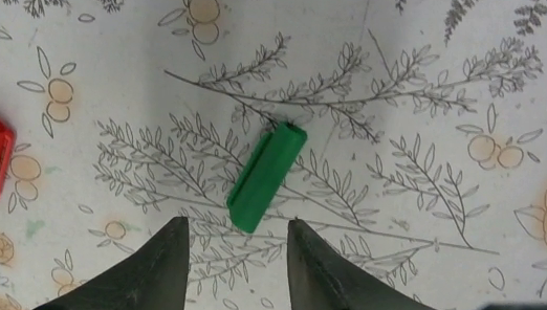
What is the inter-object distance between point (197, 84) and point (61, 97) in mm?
52

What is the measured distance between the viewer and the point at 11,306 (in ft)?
0.646

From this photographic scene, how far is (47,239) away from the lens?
0.183 meters

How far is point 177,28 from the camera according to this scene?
15.2 cm

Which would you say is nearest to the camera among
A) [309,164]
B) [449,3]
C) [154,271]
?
[154,271]

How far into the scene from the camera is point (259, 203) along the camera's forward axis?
162mm

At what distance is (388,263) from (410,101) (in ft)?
0.210

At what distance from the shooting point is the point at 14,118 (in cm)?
16.6

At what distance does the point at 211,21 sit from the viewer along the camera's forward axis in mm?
151

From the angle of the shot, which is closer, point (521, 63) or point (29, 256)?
point (521, 63)

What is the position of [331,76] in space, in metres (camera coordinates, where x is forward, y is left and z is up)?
(0.156, -0.019, 0.026)

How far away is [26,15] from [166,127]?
0.061m

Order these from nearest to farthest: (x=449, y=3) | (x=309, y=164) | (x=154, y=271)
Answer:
(x=154, y=271) → (x=449, y=3) → (x=309, y=164)

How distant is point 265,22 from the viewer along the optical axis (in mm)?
151

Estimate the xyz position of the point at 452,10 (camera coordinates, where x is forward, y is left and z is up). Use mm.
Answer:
(147, -55, 45)

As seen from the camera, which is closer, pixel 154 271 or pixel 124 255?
pixel 154 271

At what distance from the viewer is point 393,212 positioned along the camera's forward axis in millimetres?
171

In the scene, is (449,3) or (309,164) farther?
(309,164)

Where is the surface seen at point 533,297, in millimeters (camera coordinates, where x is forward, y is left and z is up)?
(181, -101, -56)

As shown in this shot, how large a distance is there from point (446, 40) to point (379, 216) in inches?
2.57

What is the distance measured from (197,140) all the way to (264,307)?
7.7cm

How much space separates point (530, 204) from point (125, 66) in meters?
0.152

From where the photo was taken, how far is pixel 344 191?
16.9 centimetres
